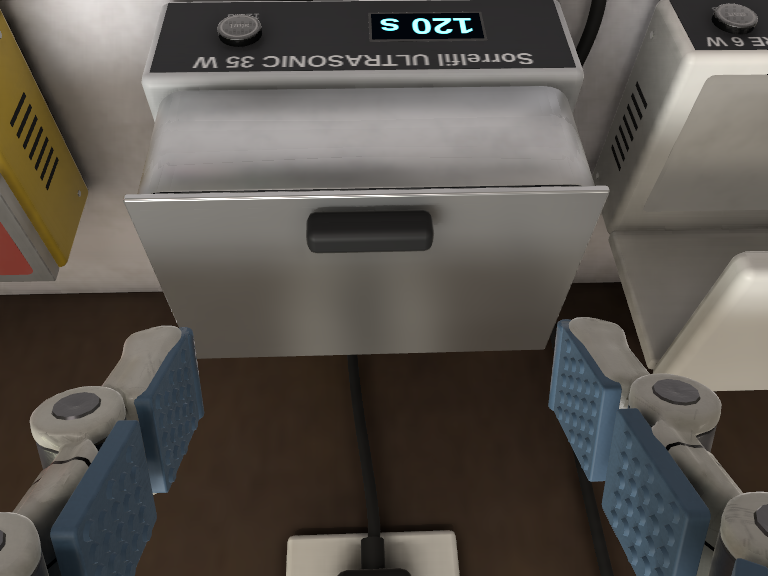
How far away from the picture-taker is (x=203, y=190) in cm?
20.6

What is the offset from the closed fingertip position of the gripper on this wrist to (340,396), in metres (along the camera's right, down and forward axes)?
(-0.024, 0.041, 0.245)

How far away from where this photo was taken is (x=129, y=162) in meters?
0.336

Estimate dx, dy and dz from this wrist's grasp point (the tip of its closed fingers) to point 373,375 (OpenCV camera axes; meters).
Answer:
(-0.005, 0.030, 0.253)

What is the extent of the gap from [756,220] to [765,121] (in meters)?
0.066

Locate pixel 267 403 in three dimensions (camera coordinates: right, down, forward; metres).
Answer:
(-0.067, 0.066, 0.379)

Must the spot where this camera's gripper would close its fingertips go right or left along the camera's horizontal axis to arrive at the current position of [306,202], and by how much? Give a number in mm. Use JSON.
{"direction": "left", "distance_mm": 23}

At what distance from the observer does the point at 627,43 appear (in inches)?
11.45

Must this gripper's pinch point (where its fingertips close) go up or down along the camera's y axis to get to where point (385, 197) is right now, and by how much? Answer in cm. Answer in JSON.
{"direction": "up", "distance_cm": 5.0}

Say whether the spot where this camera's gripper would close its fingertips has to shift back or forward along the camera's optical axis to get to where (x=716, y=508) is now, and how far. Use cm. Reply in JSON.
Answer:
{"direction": "back", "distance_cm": 4.1}

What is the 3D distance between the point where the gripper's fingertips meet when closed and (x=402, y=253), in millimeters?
97

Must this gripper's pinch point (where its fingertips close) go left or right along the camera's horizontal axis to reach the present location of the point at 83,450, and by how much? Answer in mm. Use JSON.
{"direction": "left", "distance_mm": 46}

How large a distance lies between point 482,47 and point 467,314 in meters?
0.101

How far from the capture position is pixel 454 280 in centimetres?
24.3

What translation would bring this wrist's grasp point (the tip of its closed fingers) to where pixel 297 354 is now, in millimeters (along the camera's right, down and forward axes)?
(-36, 6, 144)

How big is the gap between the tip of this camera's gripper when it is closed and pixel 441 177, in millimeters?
94

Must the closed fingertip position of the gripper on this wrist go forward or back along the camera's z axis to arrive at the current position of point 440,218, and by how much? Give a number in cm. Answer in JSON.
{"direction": "forward", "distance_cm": 7.7}

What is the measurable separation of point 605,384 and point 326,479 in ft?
0.847

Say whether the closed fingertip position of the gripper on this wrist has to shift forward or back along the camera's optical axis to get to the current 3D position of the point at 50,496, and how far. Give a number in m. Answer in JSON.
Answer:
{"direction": "back", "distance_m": 0.042}

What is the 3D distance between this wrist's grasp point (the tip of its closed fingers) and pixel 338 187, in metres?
0.088
